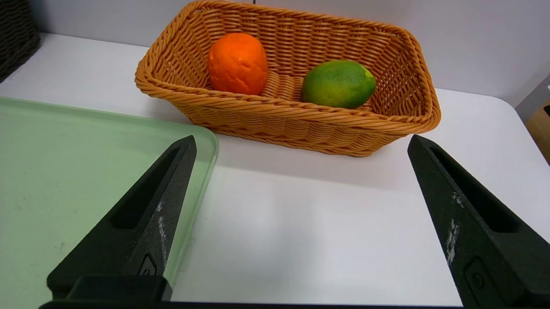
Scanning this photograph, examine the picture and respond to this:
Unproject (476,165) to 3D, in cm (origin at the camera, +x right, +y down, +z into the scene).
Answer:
(25.4, 0.9, 35.5)

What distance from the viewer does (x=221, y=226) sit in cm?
27.1

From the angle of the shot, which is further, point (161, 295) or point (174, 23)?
point (174, 23)

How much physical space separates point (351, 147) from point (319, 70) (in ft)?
0.321

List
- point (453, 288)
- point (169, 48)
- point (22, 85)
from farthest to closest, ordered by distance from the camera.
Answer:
point (22, 85) > point (169, 48) > point (453, 288)

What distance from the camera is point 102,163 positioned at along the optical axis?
30.5cm

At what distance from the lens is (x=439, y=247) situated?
27.7cm

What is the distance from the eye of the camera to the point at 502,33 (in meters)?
0.372

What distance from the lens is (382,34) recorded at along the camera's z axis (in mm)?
366

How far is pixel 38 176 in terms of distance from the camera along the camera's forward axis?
11.30 inches

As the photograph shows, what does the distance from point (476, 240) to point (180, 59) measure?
33.7 centimetres

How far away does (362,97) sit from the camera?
0.319 m

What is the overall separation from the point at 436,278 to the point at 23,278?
354 mm

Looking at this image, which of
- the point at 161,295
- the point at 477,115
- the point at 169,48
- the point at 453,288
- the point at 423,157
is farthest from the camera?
the point at 477,115

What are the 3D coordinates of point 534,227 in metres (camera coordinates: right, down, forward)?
(0.279, 0.075, 0.302)

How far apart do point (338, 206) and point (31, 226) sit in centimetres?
29.3

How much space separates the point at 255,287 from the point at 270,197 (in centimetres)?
9.2

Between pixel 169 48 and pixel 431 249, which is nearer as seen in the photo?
pixel 431 249

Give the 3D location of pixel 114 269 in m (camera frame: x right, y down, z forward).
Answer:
(-0.037, 0.025, 0.063)

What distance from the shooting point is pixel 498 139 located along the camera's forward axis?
0.390 meters

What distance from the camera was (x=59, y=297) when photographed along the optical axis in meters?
0.061

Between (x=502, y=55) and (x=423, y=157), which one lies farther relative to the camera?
(x=502, y=55)

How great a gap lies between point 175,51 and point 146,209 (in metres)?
0.290
